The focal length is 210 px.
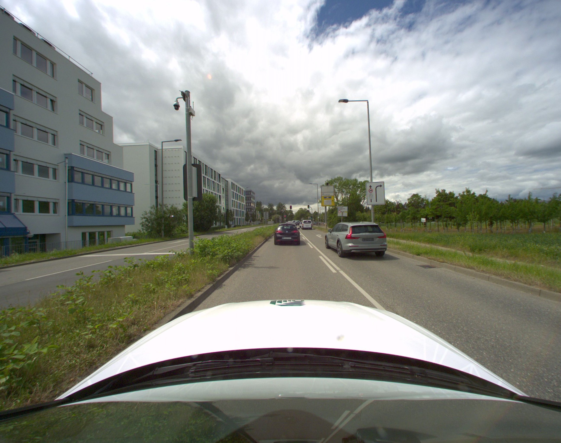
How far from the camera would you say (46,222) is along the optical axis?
2154cm

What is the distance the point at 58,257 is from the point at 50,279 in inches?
246

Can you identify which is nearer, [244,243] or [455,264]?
[455,264]

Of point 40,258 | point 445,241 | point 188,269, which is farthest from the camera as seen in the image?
point 445,241

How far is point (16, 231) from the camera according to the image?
17694 mm

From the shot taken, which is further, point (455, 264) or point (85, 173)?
point (85, 173)

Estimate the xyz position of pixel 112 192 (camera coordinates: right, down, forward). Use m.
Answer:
(-23.41, -3.68, 28.50)

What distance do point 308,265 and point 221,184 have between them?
68.8 meters

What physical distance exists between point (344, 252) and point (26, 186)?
29765 mm

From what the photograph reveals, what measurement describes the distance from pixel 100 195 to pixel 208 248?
2907 cm

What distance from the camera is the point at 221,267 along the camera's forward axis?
5805 millimetres

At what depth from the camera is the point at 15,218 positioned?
1829 cm

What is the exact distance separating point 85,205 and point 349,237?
31367mm

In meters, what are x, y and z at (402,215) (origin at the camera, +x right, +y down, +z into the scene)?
(16.23, -0.68, 28.95)

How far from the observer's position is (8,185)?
59.4 ft

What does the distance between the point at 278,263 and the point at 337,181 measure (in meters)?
48.5

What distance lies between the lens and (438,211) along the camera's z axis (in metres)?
28.9

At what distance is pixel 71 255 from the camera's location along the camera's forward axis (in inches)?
435

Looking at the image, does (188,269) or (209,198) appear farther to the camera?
(209,198)

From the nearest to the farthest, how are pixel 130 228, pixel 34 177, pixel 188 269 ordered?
pixel 188 269 < pixel 34 177 < pixel 130 228

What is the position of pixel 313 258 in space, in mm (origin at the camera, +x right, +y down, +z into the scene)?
(1207, 1550, 8581)

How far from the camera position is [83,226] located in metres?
25.3

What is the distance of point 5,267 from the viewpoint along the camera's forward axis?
857cm
